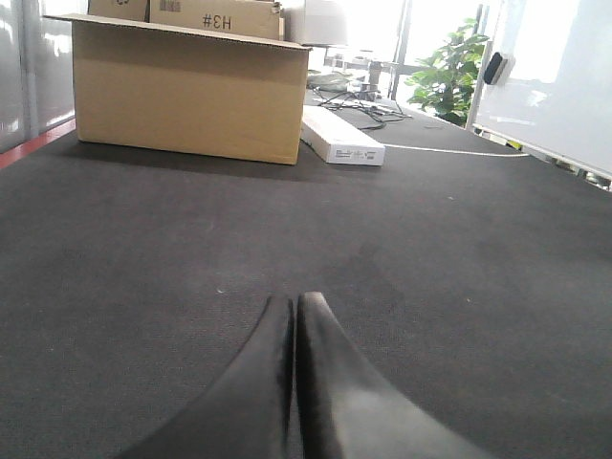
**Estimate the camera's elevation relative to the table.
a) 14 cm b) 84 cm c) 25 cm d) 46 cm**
c

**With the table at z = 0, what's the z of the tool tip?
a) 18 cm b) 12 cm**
a

